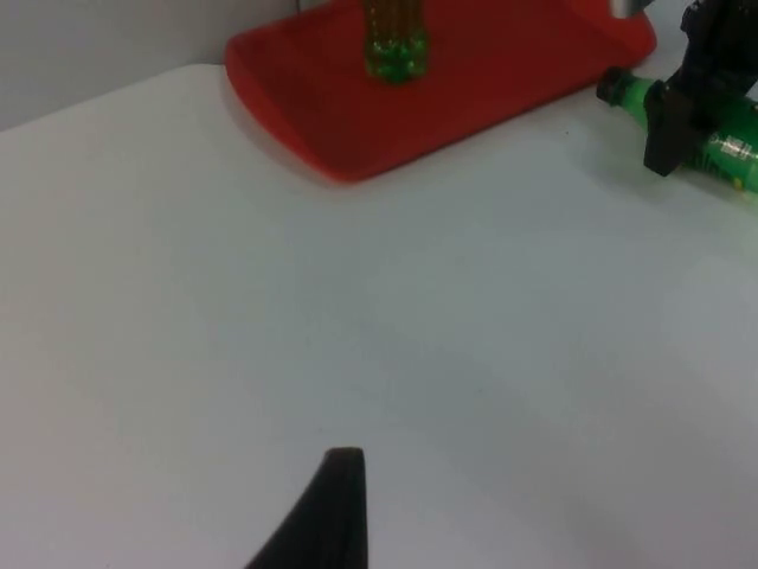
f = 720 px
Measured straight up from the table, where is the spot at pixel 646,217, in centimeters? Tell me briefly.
Relative to the table, the height of the spot at pixel 646,217 is 0.0 centimeters.

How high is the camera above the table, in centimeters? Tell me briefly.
The camera is 40.1 centimeters above the table.

